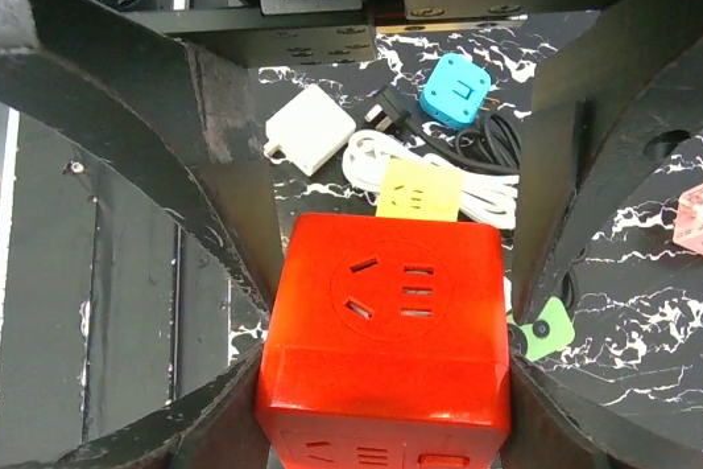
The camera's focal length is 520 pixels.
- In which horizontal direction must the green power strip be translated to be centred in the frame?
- left
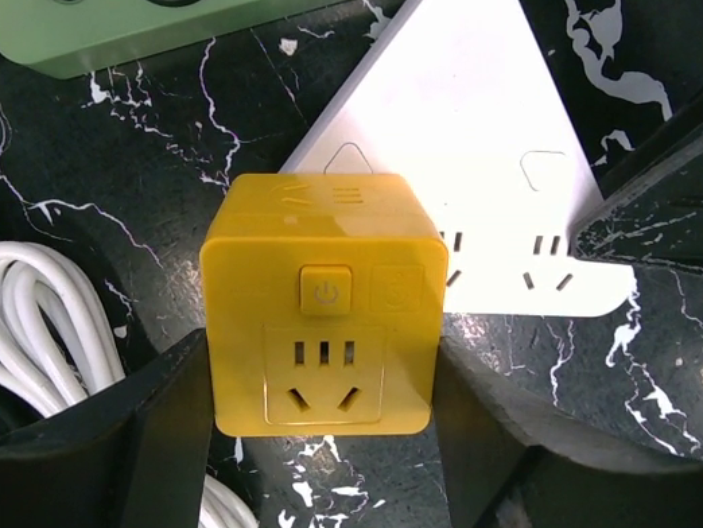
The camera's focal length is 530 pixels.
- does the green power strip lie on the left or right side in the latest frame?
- left
